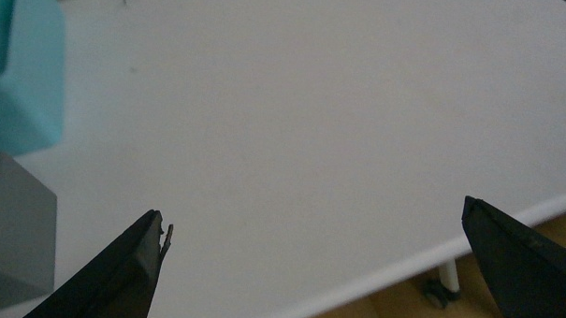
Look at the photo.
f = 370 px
- how far forward must the claw go to be level with the recessed cube near (x=11, y=209)
In inches, please.
- 5.1 in
- how much further does the gripper need to advance to be level with the blue box near (x=16, y=22)
In inches, please.
- 10.2 in
- Q: lateral offset of the recessed cube near (x=11, y=209) from the end effector's fingertips. In inches, please.
- 7.7 in to the left
- Operator check: the blue box near (x=16, y=22) left or right of TCP?
- left
